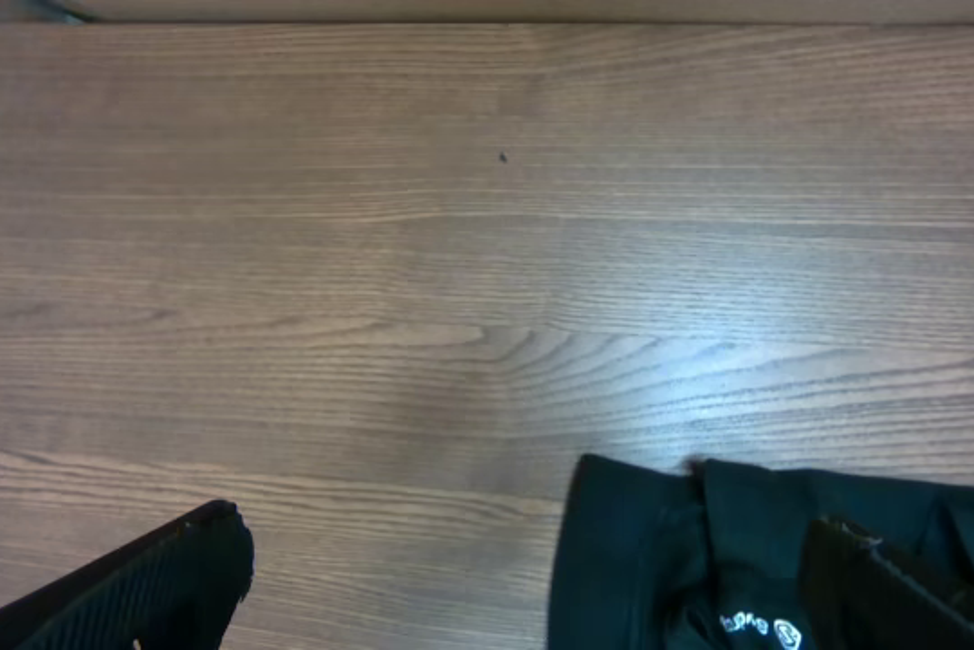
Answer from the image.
**How far laterally do the gripper fingers have to travel to be aligned with the black garment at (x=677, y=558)? Tell me briefly.**
105 millimetres to the right or so.

**how much up/down does the arm need to go, in the gripper frame, to face the black garment straight on
Tell me briefly.**
Roughly 247 millimetres down.

**how far forward along the gripper's axis is the black garment relative to the finger tips
Tell me briefly.**
Close to 220 millimetres.

